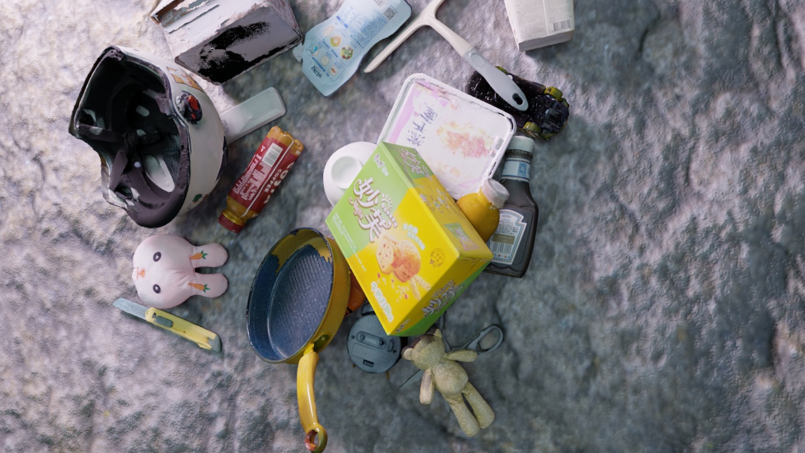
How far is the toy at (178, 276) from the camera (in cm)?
93.0
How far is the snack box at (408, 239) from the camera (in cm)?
76.0
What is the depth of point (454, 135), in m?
0.795
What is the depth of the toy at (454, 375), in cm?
79.8
